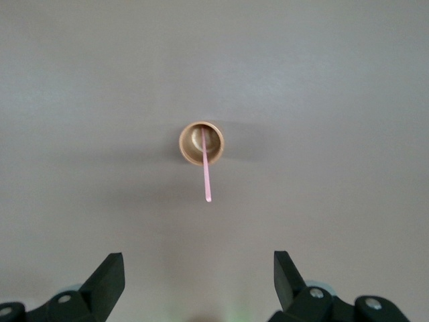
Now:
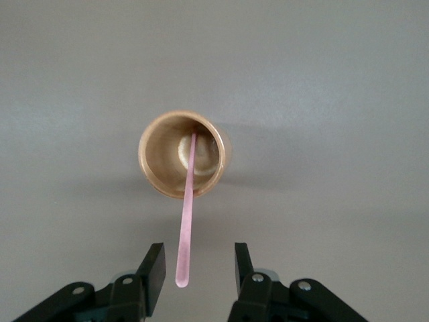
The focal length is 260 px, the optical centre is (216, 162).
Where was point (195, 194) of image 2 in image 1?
[208, 163]
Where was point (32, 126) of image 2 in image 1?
[96, 120]
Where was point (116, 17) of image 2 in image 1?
[152, 51]
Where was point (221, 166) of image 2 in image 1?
[222, 149]
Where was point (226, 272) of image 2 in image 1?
[222, 210]
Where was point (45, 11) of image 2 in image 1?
[103, 45]
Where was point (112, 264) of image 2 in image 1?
[151, 207]
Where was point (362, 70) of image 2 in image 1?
[303, 90]
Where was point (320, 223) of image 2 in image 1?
[277, 180]
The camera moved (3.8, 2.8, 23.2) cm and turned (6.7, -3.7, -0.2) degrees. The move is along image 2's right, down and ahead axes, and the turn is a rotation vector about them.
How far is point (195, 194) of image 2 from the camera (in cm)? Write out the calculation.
In image 1: (208, 163)
Lens distortion: small
Without the rotation = (208, 163) rotated by (-6.7, 3.7, 0.2) degrees = (225, 194)
Shift in x = 225 - 195 = 30 px
Pixels from centre = 225 - 216 = 9 px
Depth = (focal length * move right - pixels from centre * move ahead) / shift = (260 * 3.8 - 9 * 23.2) / 30 = (988 - 208.8) / 30 = 779.2 / 30 = 26.0 cm
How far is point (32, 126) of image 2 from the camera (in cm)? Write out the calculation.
In image 1: (96, 120)
Lens distortion: small
Without the rotation = (96, 120) rotated by (-6.7, 3.7, 0.2) degrees = (117, 151)
Shift in x = 117 - 32 = 85 px
Pixels from centre = 117 - 216 = -99 px
Depth = (focal length * move right - pixels from centre * move ahead) / shift = (260 * 3.8 - (-99) * 23.2) / 85 = (988 - (-2296.8)) / 85 = 3284.8 / 85 = 38.6 cm
